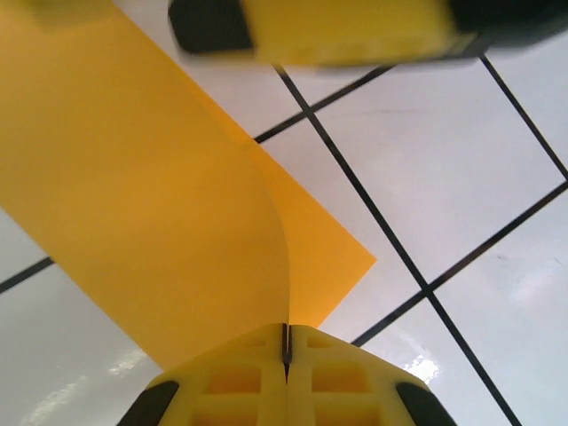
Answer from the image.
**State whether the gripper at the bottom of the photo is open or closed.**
Closed

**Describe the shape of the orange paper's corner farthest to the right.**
It comes to a pointed, roughly right-angled corner.

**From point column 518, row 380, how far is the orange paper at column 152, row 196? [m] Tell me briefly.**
Roughly 0.185 metres.

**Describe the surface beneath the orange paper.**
White tiles with dark grout lines

